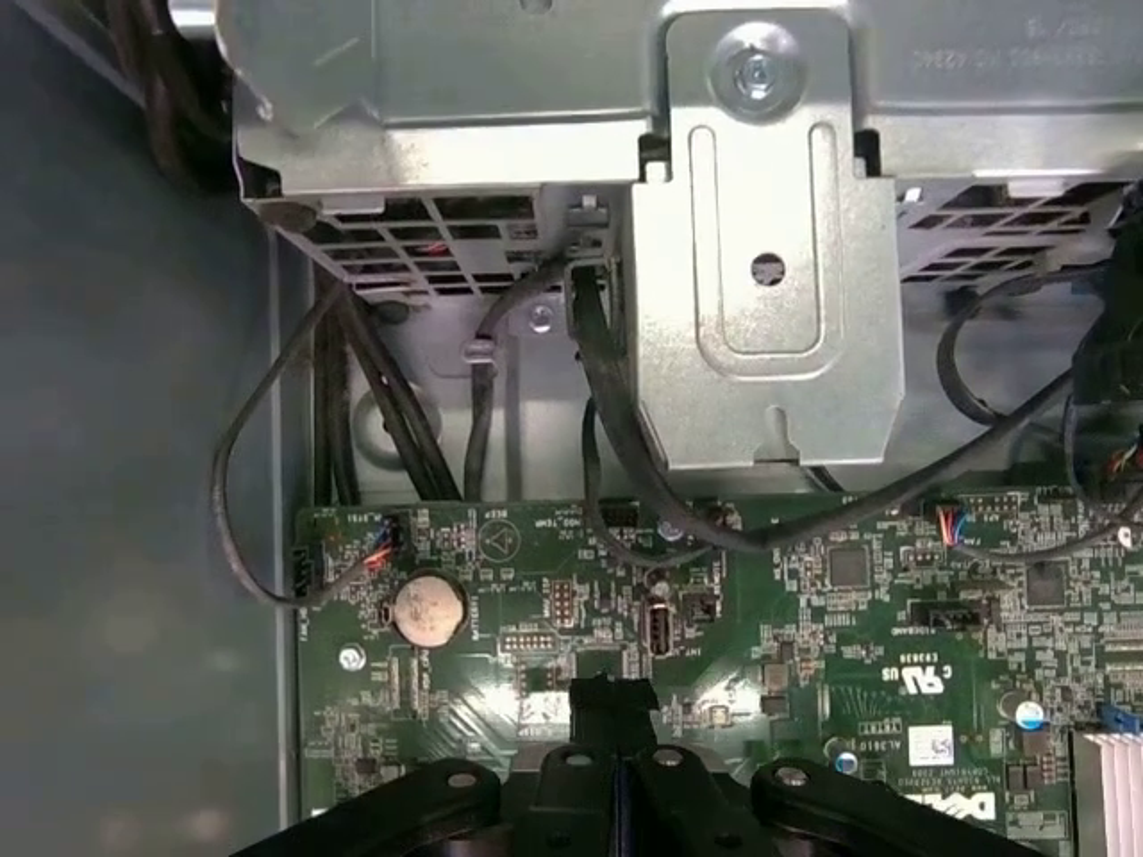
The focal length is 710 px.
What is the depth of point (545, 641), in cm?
20.9
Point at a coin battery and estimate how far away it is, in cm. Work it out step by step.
Pixel: (431, 609)
Opposite edges: (413, 645), (443, 578)
Apparent size = √((443 − 413)² + (645 − 578)²) = 73 px
True size ≈ 2.1 cm
Depth = focal length × true size / apparent size = 710 × 2.1 / 73 = 20.4 cm
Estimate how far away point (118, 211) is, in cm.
13.6
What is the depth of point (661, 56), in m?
0.131
